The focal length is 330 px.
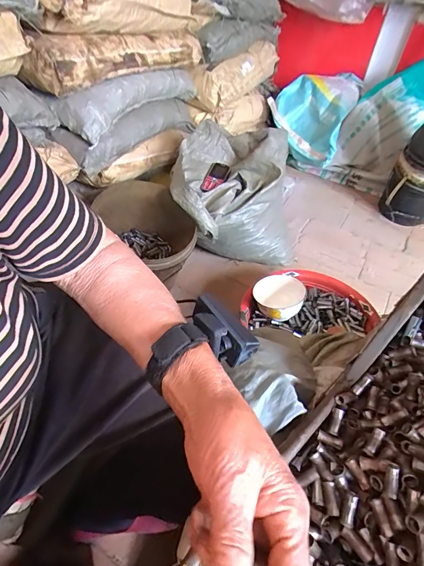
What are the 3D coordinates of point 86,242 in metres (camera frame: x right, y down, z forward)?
(-0.117, -0.038, 0.306)

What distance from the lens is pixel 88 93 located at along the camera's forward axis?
2.585 ft

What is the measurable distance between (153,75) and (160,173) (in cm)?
29.5

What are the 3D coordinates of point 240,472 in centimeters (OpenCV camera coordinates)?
(1.6, 11.1, 19.3)

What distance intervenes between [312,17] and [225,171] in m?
0.757

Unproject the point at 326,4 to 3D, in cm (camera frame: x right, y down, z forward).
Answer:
(37.3, -90.5, 106.8)

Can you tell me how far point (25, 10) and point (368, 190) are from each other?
52.48 inches

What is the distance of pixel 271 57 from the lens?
1.215 metres

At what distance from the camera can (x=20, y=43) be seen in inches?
25.05

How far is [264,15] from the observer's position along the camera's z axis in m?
1.138

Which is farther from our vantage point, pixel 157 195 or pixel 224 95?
pixel 224 95

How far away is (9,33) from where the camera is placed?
24.02 inches

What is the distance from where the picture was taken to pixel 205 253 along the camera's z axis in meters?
1.146

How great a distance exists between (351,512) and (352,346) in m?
0.231

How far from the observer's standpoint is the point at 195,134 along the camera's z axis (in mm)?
929

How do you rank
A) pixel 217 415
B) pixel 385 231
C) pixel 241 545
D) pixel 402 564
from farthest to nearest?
pixel 385 231
pixel 402 564
pixel 217 415
pixel 241 545

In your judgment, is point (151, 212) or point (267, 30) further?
point (267, 30)

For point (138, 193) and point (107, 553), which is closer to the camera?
point (107, 553)

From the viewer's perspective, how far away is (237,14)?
3.320 ft

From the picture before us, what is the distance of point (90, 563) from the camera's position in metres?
0.587

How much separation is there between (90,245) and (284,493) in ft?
0.829

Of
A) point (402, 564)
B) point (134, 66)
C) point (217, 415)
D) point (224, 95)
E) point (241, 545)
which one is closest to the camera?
point (241, 545)

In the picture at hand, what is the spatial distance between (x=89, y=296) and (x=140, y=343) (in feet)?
0.260
